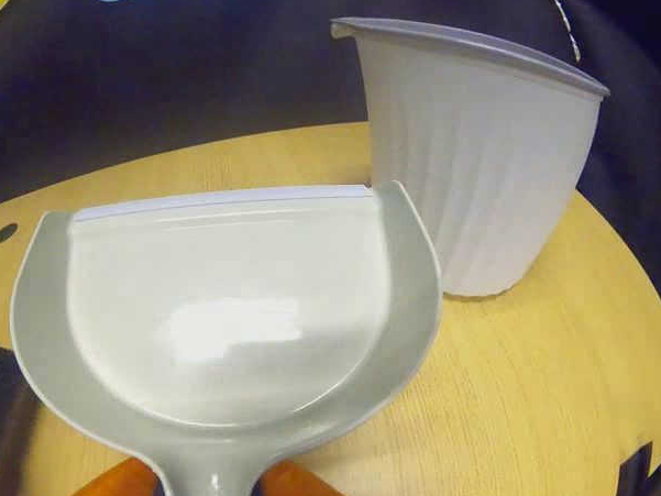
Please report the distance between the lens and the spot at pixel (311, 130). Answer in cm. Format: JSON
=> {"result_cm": 58}
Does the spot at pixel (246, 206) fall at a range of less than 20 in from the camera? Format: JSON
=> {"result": true}
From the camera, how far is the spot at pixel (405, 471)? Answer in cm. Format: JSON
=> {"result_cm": 18}
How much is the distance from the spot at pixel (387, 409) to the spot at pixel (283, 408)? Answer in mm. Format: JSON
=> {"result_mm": 109}
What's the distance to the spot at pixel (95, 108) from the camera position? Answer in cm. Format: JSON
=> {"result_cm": 44}
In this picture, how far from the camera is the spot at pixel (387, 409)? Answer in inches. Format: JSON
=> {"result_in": 8}
